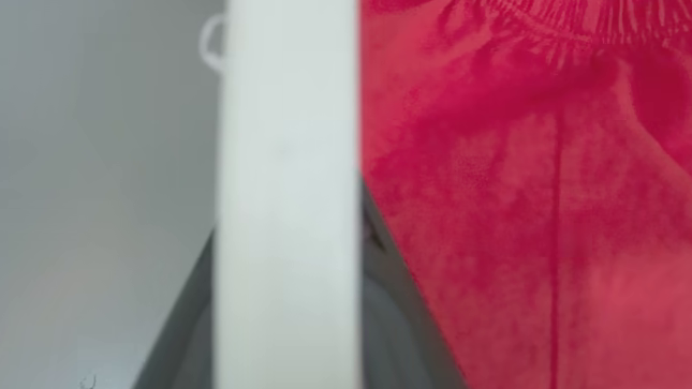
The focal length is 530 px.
From where the picture was taken, the clothes at x=628, y=184 is about 12.5cm away.
The real-world distance between the clothes at x=628, y=184 and point x=136, y=138 is approximately 14.5cm.
Seen from the camera, point x=689, y=170 lies at a depth of 12.7cm.
Seen from the camera, point x=133, y=121 lies at a depth of 17.3cm.
